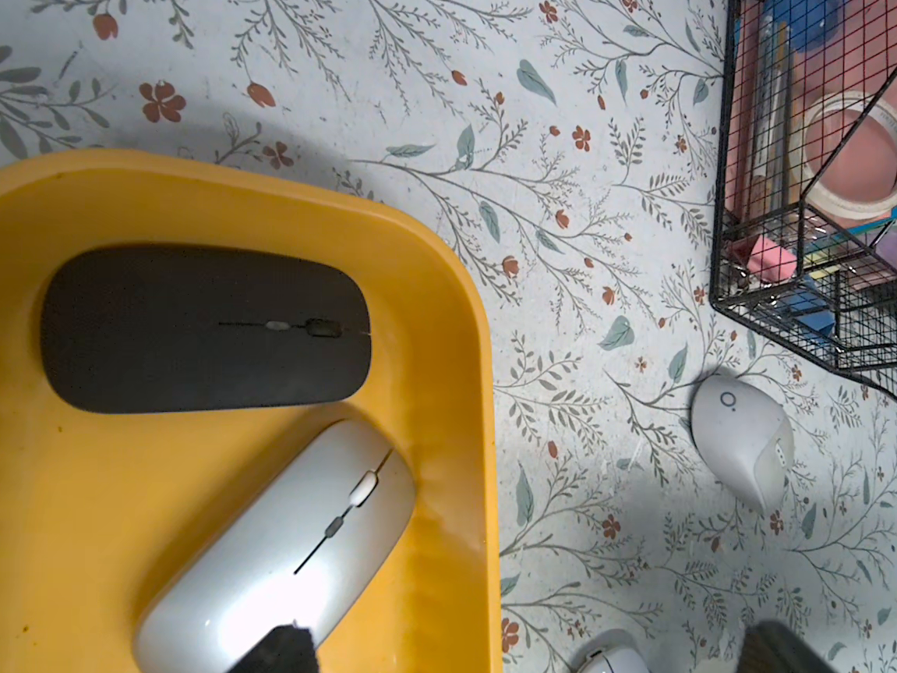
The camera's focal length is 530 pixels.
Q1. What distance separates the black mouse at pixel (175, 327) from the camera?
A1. It's about 18.5 centimetres away.

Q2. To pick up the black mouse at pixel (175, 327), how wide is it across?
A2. Something like 5.6 centimetres.

